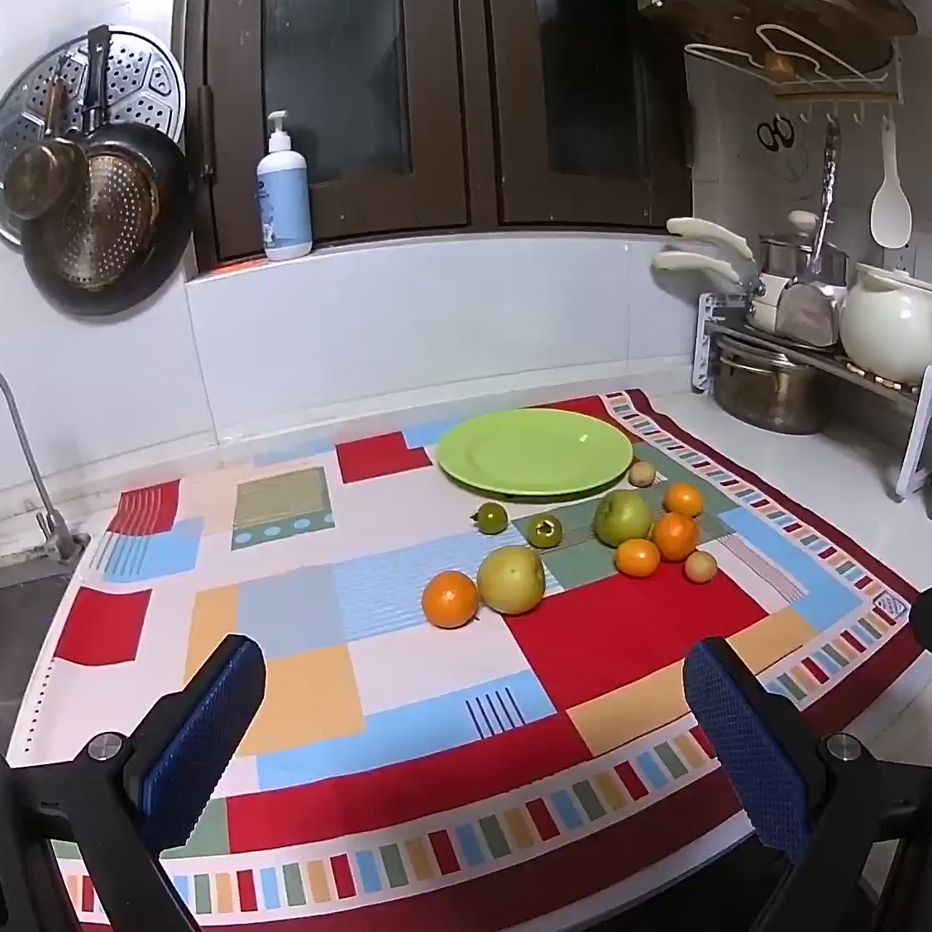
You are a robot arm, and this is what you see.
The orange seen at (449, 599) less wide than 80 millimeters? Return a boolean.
true
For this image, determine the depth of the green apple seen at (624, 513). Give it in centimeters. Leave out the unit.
40.6
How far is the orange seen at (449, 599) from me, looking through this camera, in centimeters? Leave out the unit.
34.2
